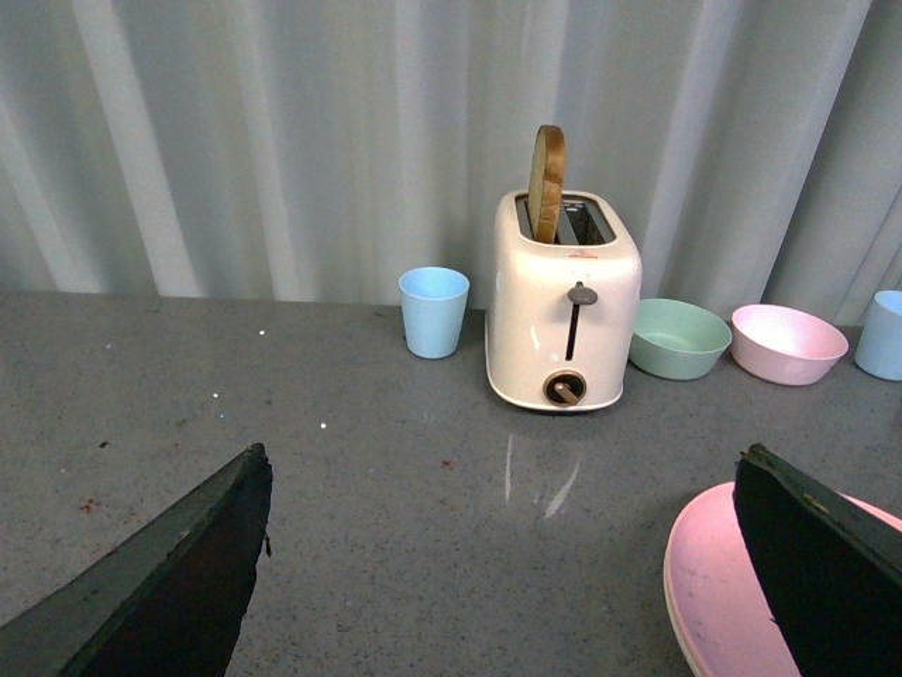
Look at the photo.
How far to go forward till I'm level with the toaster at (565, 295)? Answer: Approximately 0.363m.
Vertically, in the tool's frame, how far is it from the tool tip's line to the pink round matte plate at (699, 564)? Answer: Down by 0.265m.
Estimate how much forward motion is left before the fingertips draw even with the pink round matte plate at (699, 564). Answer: Approximately 0.190m.
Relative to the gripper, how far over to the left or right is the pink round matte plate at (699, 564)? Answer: Right by 0.170m.
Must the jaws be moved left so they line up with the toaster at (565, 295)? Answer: No.
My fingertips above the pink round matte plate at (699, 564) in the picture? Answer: Yes.
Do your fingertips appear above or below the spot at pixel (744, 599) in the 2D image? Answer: Above.
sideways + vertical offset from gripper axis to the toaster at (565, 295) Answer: Right by 0.091m, down by 0.134m.
